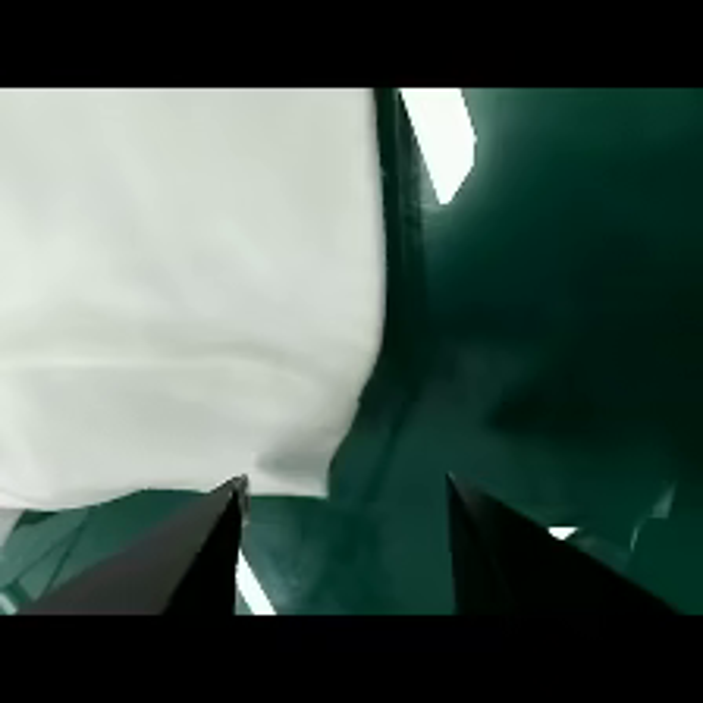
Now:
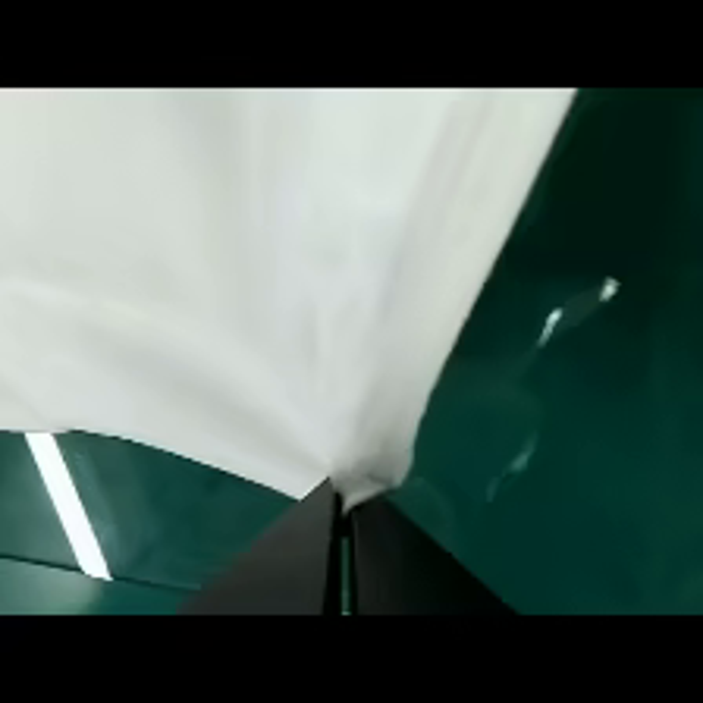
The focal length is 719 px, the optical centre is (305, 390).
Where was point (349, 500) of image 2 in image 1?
on the gripper
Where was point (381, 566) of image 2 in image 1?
on the gripper
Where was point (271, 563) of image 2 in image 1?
on the gripper
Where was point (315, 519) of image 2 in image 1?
on the gripper
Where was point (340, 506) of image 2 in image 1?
on the gripper
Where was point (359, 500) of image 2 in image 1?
on the gripper
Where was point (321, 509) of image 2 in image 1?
on the gripper
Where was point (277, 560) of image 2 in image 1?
on the gripper
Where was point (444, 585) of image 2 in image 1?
on the gripper
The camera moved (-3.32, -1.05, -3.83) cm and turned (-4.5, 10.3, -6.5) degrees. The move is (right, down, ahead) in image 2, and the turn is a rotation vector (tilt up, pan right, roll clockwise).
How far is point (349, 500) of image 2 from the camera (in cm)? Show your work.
Same point in image 1: it moves with the camera, so can't triangulate
Depth by eye ≈ 15.1 cm
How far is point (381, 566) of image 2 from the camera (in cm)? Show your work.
Same point in image 1: it moves with the camera, so can't triangulate
Depth by eye ≈ 11.9 cm
